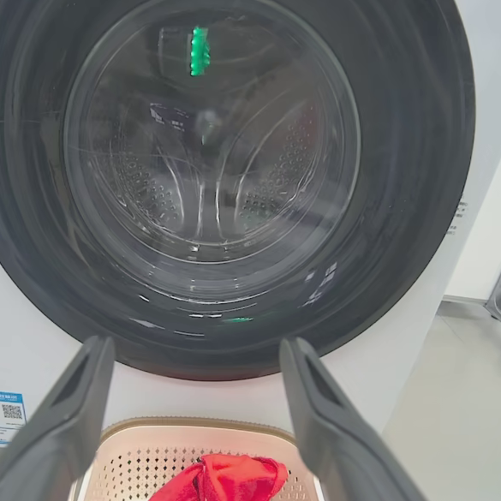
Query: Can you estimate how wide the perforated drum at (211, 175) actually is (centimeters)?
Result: about 29.0 cm
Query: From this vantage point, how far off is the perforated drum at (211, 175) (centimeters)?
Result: about 44.3 cm
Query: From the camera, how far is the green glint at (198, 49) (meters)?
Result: about 0.377 m
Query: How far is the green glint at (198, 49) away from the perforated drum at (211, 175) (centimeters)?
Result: about 11.8 cm
